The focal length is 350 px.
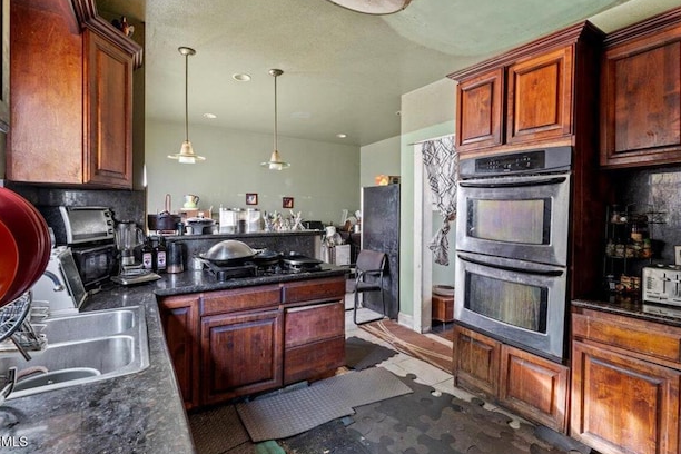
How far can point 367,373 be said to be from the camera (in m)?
2.85

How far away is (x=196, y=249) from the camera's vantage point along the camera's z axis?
2.73 meters

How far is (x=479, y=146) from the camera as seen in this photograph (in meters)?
2.43

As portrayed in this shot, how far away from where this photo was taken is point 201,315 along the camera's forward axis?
7.04ft

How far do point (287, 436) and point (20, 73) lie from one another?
2316 millimetres

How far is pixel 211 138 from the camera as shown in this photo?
19.3ft

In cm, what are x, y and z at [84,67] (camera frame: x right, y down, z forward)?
(-126, -78, 168)

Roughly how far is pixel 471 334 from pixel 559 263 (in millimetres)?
817

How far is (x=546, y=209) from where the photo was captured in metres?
2.04

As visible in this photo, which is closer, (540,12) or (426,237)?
(540,12)

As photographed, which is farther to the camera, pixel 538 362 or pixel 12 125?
pixel 538 362

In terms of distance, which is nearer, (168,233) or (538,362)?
(538,362)

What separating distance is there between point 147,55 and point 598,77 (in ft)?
11.4

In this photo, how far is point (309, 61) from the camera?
3.19m

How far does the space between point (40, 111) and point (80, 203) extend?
717 millimetres

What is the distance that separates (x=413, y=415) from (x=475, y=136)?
1939mm

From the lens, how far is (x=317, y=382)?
267cm

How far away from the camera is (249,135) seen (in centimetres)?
621

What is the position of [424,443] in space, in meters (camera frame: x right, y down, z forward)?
(0.48, 1.25, 2.02)

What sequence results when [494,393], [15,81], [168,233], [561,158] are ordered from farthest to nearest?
[168,233], [494,393], [561,158], [15,81]

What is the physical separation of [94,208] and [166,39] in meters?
1.57

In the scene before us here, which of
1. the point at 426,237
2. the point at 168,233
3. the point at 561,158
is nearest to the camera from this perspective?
the point at 561,158

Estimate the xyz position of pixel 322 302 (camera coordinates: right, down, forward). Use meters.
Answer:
(-0.14, 0.56, 2.60)
